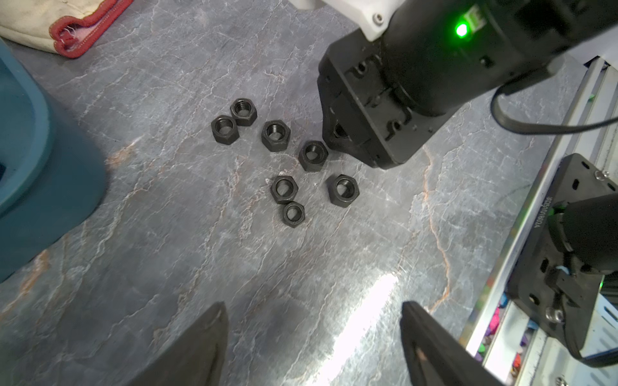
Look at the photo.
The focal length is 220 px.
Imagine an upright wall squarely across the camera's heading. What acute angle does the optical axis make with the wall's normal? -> approx. 70 deg
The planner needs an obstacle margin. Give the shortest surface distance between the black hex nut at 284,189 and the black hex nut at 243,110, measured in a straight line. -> approx. 2.2 inches
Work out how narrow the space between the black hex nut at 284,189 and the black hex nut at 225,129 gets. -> approx. 2.0 inches
